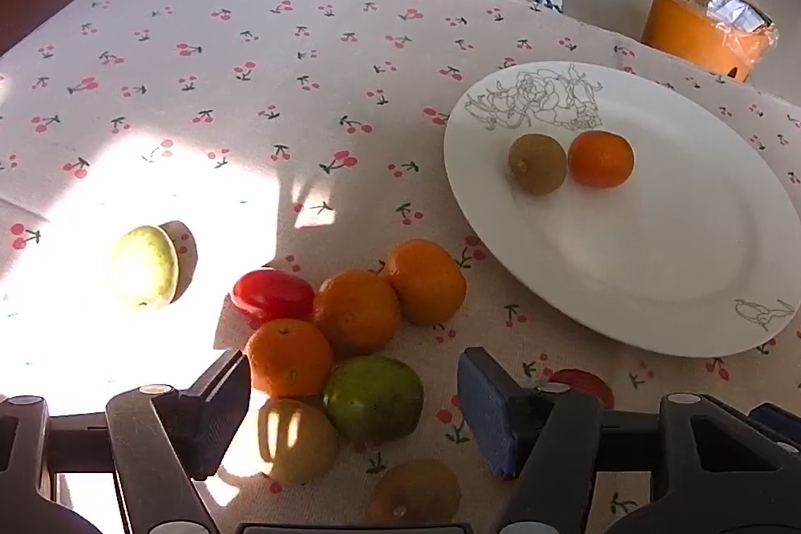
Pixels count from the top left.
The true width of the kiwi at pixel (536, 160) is 29 millimetres.
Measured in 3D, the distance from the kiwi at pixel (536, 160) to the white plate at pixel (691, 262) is 93 millimetres.
